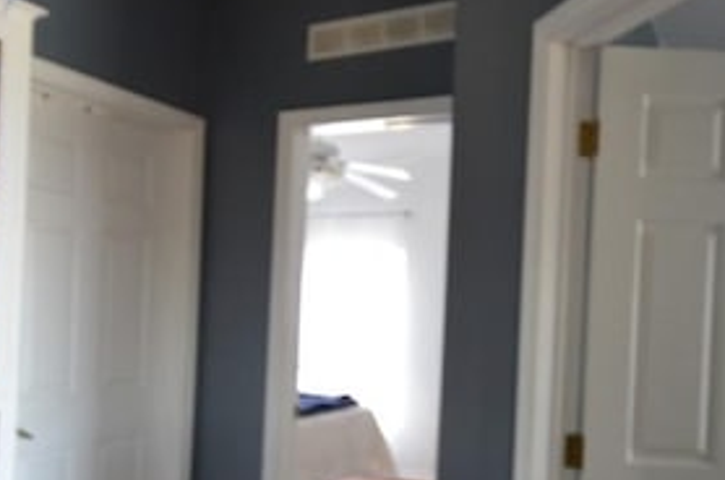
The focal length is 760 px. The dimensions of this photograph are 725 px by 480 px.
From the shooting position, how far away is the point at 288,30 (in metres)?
3.02

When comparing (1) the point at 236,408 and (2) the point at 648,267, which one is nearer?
(2) the point at 648,267

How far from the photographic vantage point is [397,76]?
2758mm

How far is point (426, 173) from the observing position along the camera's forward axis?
6.31 meters

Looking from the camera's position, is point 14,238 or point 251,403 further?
point 251,403

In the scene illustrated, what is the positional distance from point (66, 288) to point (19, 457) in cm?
59

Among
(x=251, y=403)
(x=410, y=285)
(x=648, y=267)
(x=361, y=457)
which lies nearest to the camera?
(x=648, y=267)

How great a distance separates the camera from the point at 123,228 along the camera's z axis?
2.92 m

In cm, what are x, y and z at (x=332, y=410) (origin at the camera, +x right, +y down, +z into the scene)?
(-20, 115, 497)

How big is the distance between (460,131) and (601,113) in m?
0.38

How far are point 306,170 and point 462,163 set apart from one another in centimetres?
110

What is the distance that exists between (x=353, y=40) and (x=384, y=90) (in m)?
0.24

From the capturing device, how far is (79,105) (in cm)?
275

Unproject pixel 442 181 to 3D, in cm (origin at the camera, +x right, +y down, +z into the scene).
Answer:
(66, -46, 623)

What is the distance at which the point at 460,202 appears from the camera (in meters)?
2.03

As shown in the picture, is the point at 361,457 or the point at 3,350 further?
the point at 361,457

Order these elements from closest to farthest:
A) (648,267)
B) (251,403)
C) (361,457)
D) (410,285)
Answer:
(648,267) → (251,403) → (361,457) → (410,285)

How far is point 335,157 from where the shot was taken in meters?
5.23

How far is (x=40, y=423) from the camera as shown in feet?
8.42

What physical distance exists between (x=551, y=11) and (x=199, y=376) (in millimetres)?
1954

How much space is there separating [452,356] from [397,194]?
449 cm

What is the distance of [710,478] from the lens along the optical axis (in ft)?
5.74

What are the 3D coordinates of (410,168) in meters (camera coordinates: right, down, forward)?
(0.41, -0.57, 6.34)
